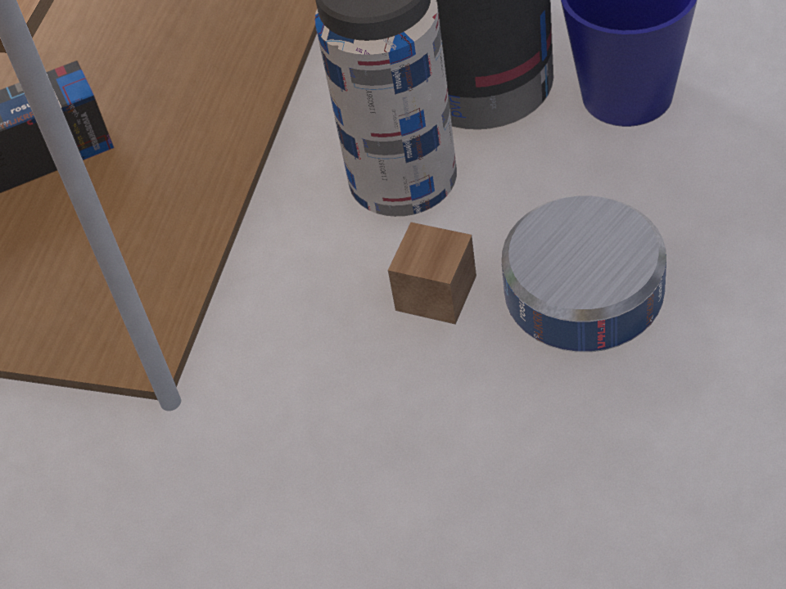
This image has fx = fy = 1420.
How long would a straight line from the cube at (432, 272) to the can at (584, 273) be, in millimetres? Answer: Roughly 78 mm.
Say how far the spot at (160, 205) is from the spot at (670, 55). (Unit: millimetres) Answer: Straight line: 304 mm.
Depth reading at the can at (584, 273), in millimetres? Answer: It's 724 mm away.
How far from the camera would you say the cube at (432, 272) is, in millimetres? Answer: Close to 737 mm.
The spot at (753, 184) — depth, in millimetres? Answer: That's 795 mm.
